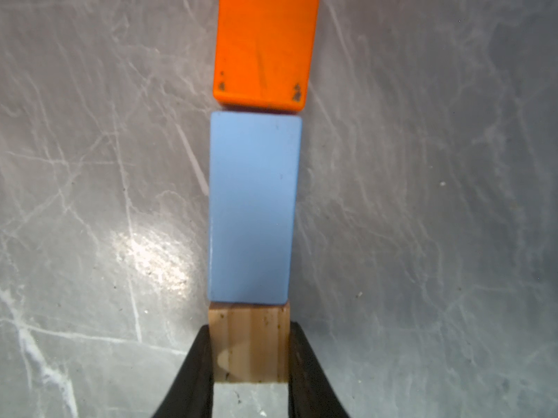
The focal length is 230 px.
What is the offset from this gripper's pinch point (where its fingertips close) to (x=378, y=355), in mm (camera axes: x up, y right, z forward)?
(-12, 54, 16)

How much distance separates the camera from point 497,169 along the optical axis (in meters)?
0.101

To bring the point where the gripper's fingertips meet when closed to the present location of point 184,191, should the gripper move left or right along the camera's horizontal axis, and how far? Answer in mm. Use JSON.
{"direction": "left", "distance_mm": 26}

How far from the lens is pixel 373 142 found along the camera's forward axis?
93 mm

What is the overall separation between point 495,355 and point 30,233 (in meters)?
0.205

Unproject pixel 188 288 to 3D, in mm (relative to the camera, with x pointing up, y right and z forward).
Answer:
(-31, -38, 95)

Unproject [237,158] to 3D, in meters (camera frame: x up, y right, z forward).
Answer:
(0.015, -0.014, 0.073)

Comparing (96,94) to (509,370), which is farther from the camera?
(509,370)

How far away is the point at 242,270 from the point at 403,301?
7.3 centimetres

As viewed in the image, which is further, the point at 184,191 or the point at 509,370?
the point at 509,370

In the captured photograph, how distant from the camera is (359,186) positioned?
0.313ft

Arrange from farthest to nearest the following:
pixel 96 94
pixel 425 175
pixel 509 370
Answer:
pixel 509 370
pixel 425 175
pixel 96 94

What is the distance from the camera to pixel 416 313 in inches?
4.31

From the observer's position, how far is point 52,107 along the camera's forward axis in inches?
2.98

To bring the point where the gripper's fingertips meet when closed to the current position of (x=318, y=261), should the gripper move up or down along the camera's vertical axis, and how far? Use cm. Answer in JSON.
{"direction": "up", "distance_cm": 2.9}

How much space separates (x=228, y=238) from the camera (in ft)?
0.254

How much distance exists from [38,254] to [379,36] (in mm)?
152

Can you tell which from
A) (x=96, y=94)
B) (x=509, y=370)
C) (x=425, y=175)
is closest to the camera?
(x=96, y=94)

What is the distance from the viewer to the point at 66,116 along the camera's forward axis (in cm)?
7.7

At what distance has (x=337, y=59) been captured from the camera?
8.5 cm

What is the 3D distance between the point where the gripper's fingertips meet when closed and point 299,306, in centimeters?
2.2

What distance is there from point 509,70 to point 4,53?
18.1 centimetres

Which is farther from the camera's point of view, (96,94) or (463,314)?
(463,314)

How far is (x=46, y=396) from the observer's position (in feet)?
0.320

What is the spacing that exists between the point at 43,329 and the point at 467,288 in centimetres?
18.3

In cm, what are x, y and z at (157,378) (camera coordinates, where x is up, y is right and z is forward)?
(-7.2, -5.6, 10.2)

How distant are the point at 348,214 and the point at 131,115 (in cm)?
9.0
